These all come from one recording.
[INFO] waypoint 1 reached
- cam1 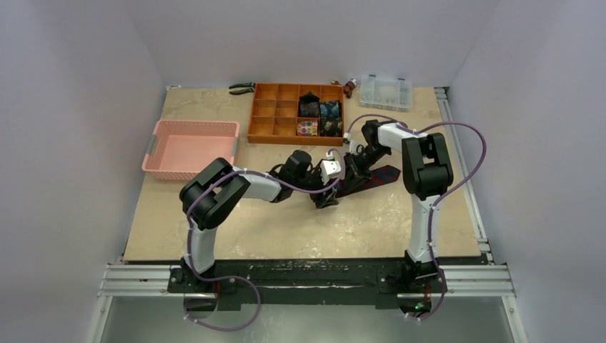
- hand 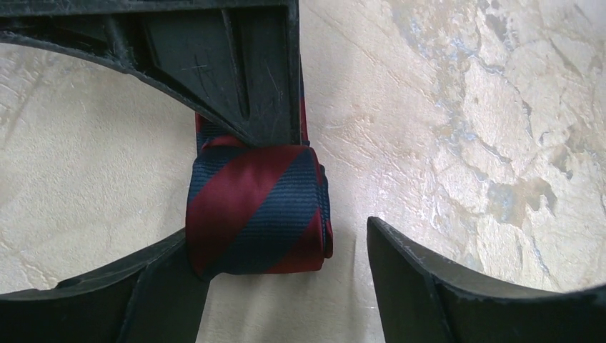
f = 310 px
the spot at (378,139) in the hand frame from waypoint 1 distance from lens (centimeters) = 18.3
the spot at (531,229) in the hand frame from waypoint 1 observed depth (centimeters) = 18.2
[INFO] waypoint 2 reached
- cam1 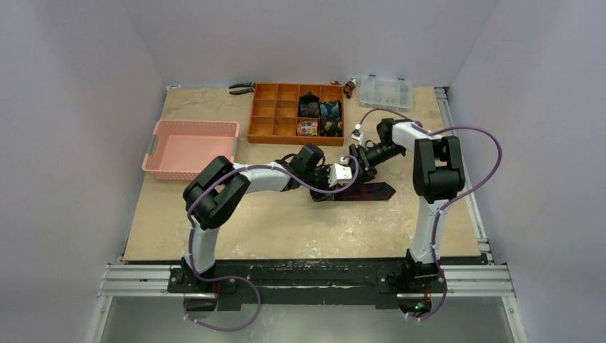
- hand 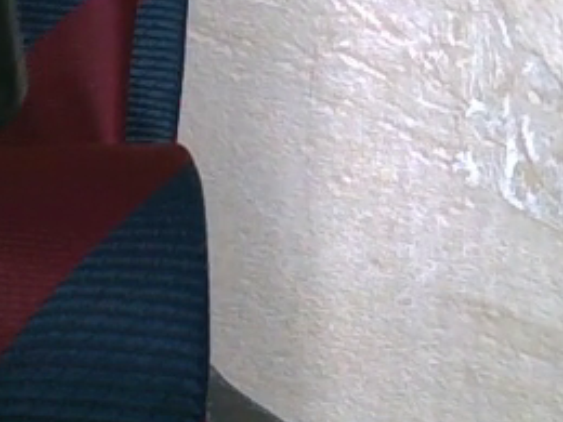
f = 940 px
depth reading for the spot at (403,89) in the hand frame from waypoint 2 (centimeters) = 16.5
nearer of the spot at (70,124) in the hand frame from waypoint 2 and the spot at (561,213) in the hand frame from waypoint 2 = spot at (70,124) in the hand frame from waypoint 2
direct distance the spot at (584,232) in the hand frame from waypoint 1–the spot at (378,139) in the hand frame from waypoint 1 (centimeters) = 14.0
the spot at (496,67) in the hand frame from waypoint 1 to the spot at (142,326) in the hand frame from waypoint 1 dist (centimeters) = 24.2
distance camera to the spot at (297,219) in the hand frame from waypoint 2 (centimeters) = 16.1
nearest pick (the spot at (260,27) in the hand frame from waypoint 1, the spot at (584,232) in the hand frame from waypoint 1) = spot at (260,27) in the hand frame from waypoint 1
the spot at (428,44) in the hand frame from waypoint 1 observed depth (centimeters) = 20.5
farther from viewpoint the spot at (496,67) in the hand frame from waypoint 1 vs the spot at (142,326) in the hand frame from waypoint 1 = spot at (496,67) in the hand frame from waypoint 1
